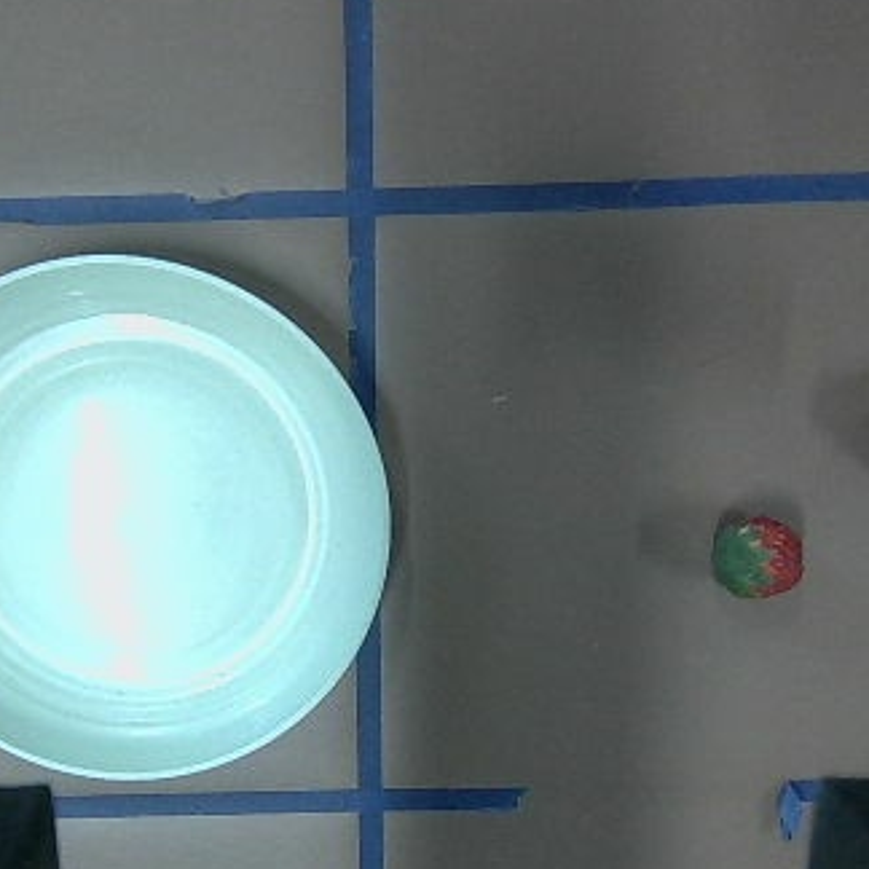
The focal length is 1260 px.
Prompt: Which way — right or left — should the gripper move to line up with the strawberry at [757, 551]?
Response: right

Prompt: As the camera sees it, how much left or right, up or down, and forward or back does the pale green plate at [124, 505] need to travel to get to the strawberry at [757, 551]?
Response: right 0.232 m, down 0.017 m, back 0.018 m

